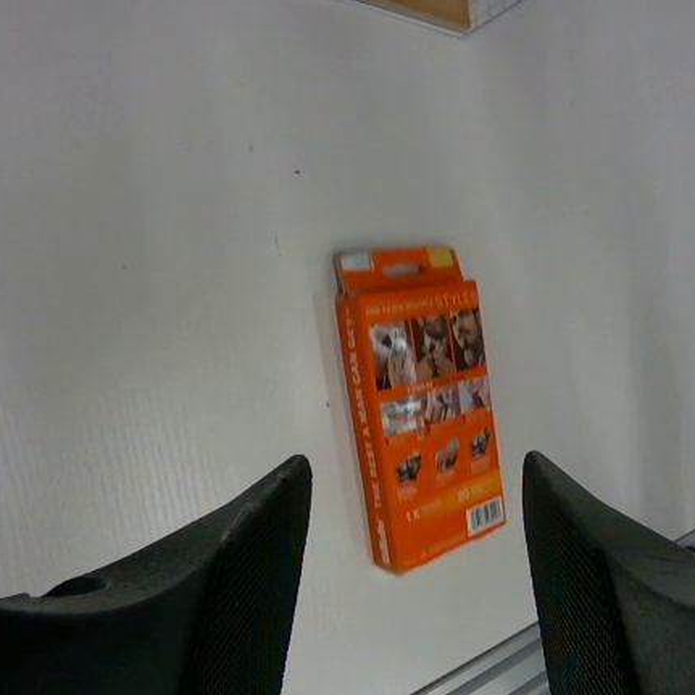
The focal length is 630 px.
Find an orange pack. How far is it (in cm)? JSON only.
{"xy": [405, 303], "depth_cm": 38.9}
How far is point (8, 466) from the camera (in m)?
0.28
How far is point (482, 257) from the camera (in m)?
0.47
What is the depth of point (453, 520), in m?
0.42
